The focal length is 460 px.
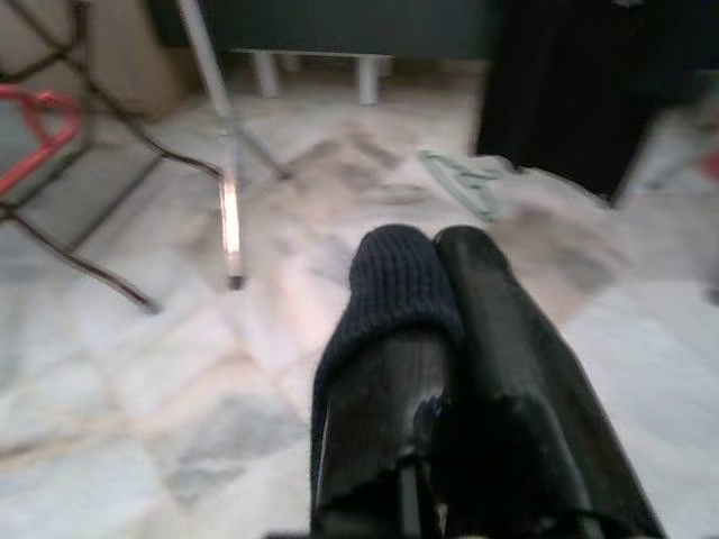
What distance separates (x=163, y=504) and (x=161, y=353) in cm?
29.3

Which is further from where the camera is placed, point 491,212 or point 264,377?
point 491,212

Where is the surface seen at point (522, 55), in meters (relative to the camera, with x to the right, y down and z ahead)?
(0.320, -0.410, 0.903)

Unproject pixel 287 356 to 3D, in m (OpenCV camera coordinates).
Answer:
(-0.150, 0.189, 0.918)

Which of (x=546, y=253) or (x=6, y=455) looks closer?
(x=6, y=455)

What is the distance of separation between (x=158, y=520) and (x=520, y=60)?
1062mm

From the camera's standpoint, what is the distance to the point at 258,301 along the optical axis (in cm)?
101.4

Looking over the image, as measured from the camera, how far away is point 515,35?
2.929 feet

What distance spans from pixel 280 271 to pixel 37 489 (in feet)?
1.963

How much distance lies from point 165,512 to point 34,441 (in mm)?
303

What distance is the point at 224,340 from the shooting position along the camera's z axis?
94.8cm

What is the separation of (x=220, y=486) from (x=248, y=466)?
0.175 feet

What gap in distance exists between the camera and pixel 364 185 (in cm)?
129.5

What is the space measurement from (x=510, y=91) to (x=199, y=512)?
0.999 metres

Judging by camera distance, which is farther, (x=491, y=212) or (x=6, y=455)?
(x=491, y=212)

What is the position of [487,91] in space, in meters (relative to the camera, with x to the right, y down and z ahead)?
(0.283, -0.387, 1.031)

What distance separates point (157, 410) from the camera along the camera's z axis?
2.799 feet

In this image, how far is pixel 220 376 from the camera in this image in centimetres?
89.3

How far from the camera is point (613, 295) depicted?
974 millimetres

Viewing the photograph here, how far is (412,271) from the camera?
70mm

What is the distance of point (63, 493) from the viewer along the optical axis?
77.8 cm
